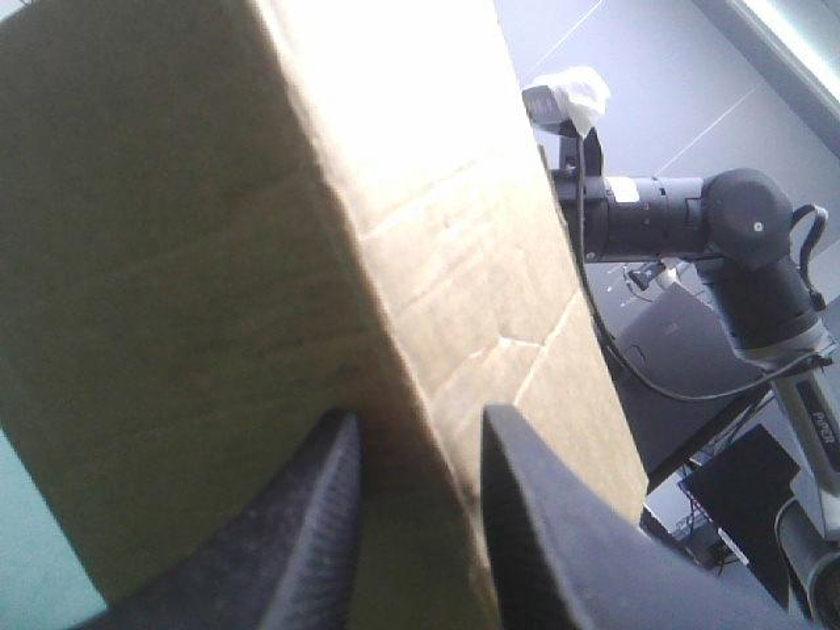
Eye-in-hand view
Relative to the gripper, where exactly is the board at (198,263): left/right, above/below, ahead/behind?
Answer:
left: 3.9cm; up: 3.5cm; forward: 0.6cm
